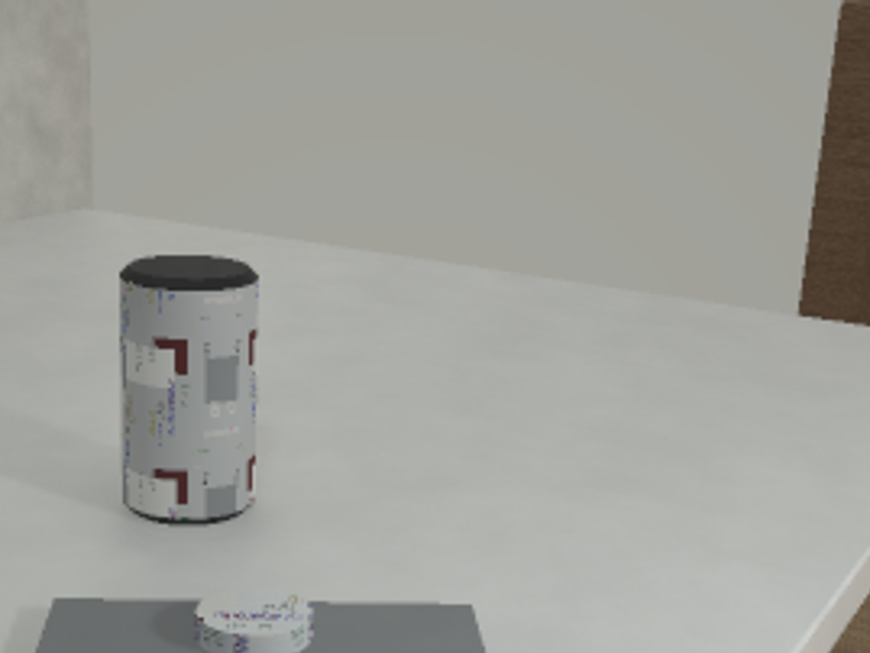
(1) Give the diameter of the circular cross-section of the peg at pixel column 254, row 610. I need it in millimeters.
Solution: 46
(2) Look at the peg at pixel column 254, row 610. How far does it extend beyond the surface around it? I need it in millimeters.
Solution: 11
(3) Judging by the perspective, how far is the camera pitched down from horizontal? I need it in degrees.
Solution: 13
